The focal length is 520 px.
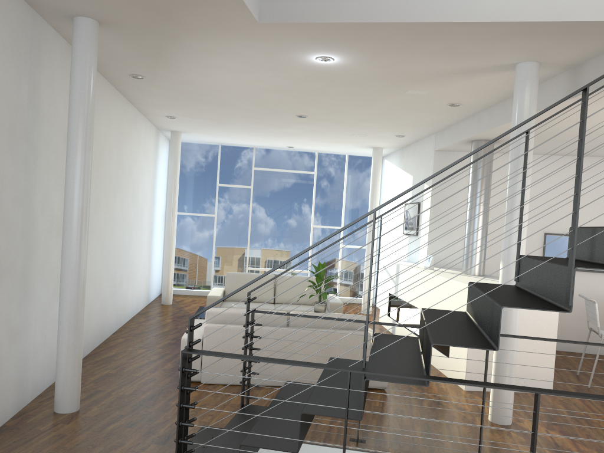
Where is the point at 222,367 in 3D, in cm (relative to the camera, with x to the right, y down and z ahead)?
(-60, 96, 394)

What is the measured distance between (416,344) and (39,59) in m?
2.78

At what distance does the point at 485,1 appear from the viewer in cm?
281

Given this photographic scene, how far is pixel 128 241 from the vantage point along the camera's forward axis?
583cm

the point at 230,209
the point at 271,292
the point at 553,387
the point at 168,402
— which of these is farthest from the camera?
the point at 230,209

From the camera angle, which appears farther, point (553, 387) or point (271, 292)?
point (271, 292)

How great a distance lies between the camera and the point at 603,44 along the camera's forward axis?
3032 millimetres

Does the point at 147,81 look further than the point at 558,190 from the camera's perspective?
No

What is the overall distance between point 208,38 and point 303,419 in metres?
2.43

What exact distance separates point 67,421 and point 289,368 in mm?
1576

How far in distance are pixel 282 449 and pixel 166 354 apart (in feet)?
9.20

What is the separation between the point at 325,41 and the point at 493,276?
313 centimetres

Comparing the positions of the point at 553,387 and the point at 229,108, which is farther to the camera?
the point at 229,108

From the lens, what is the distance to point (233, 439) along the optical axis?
2.60 m

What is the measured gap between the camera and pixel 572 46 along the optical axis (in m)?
3.09

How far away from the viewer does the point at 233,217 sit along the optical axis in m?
8.37

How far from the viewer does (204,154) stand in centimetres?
827

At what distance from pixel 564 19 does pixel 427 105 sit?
2.07 meters

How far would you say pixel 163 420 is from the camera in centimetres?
320

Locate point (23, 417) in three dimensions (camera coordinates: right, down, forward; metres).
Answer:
(-1.66, 1.05, 3.11)

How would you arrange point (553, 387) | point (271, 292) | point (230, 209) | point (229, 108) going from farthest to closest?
point (230, 209) > point (271, 292) > point (229, 108) > point (553, 387)

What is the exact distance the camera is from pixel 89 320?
4544 millimetres

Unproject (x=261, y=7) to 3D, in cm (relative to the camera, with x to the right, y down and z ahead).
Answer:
(-23, -135, 303)
